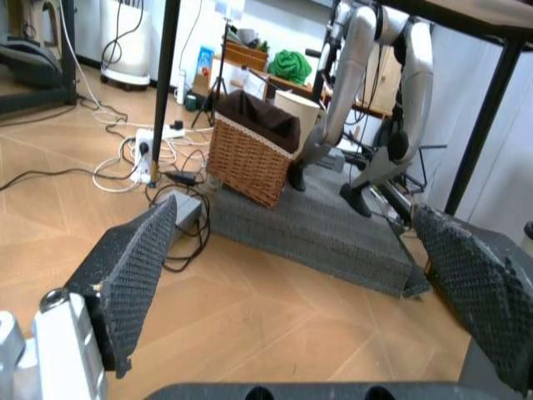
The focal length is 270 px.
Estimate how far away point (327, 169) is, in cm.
167.3
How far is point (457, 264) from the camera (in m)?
0.095
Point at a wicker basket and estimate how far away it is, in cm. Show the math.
Pixel: (246, 162)
Edge pixels: (211, 142), (283, 182)
Span in the image = √((283 − 211)² + (182 − 142)²) = 82 px
Real span ≈ 29.1 cm
Depth = focal length × real span ÷ span in the image = 270 × 29.1 ÷ 82 = 95.8 cm
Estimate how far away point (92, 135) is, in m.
1.421
